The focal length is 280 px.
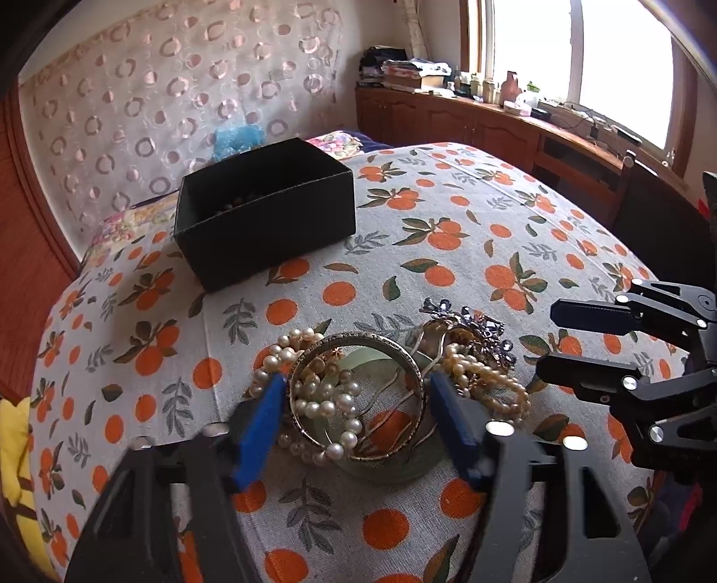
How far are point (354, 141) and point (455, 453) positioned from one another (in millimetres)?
1409

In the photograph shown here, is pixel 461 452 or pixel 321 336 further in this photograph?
pixel 321 336

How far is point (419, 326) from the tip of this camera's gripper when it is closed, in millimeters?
52

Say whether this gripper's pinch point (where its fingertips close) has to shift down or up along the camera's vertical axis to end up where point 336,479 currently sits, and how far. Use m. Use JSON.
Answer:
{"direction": "down", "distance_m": 0.045}

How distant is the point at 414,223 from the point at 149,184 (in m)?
2.039

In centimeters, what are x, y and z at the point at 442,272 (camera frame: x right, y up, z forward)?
(6.0, 2.3, 18.8)

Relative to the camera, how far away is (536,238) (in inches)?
8.47

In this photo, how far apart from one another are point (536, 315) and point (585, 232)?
0.175 metres

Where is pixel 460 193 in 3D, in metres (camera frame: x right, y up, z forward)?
(0.110, 0.120, 0.265)

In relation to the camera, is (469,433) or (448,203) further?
(448,203)

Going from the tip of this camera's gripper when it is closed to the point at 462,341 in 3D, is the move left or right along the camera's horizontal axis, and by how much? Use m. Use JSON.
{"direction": "right", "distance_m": 0.055}

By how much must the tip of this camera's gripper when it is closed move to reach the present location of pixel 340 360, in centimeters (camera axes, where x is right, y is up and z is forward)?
(-0.9, 0.6, 1.1)

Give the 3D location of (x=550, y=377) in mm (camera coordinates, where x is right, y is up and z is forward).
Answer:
(95, -35, 108)

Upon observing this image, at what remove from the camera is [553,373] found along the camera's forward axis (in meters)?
0.107

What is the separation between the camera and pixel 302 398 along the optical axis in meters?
0.118

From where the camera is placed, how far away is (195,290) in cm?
18.8

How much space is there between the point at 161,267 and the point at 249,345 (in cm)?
14.6

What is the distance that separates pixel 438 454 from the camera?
11.2 centimetres

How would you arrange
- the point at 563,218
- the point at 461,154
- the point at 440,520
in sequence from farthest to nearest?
the point at 461,154 → the point at 563,218 → the point at 440,520

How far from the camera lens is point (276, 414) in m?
0.095

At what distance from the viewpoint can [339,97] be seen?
166.8 centimetres

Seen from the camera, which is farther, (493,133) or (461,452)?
(493,133)

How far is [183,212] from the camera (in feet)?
0.587

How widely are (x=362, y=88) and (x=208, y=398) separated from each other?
2.268 m

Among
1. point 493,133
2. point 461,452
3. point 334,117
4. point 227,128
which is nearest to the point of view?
point 461,452

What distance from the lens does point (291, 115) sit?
5.278 feet

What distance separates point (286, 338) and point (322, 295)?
0.041 meters
